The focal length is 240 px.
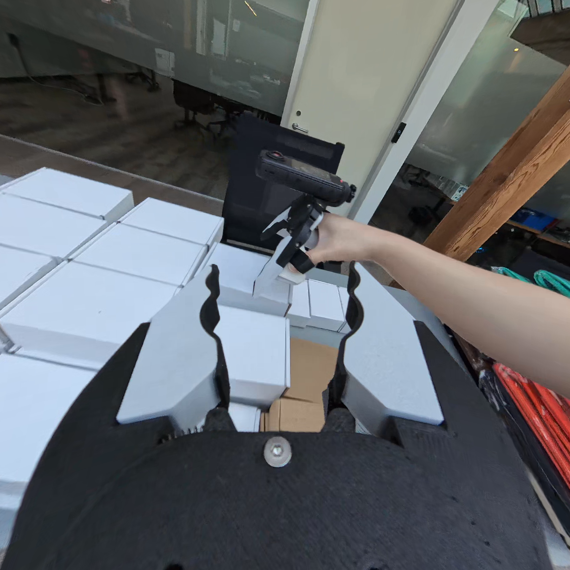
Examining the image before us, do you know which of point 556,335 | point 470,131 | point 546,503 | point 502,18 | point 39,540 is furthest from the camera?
point 470,131

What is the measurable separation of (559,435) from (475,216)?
0.966 m

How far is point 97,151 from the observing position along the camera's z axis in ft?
8.577

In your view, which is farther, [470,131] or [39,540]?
[470,131]

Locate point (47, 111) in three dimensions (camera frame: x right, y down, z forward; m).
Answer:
(-2.929, -2.140, 2.955)

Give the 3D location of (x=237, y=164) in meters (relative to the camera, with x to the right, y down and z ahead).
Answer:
(-0.205, -0.521, 1.030)

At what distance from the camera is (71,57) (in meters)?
3.468

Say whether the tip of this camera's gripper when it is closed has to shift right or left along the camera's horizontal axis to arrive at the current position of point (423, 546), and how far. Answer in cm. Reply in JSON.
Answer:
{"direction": "right", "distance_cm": 2.3}

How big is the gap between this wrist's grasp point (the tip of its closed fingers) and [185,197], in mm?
2689

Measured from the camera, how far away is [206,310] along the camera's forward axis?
0.320 feet

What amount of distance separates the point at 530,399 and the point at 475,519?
85.8cm

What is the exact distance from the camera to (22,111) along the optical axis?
9.071ft

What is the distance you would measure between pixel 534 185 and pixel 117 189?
156.6cm

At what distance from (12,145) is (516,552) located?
3644 millimetres

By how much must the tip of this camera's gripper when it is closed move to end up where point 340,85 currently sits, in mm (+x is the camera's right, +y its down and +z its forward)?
(452, -1597, 1778)

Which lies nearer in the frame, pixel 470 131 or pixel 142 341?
pixel 142 341

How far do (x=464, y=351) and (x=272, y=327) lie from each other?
77.3 centimetres

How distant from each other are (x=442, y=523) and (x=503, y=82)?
295.7cm

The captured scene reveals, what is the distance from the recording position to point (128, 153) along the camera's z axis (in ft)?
9.168

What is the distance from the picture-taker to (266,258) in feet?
1.488

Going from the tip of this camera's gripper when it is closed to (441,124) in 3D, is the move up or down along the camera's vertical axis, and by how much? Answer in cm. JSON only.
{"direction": "up", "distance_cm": 137.6}

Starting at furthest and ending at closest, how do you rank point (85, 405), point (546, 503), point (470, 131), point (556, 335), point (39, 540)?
point (470, 131) → point (546, 503) → point (556, 335) → point (85, 405) → point (39, 540)

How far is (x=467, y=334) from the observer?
0.291 m

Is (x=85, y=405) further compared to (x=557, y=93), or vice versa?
(x=557, y=93)

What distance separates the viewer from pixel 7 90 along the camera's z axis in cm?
304.8

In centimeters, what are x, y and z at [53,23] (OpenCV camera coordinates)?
(-171.8, -194.2, 177.3)

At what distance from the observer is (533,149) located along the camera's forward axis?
968 mm
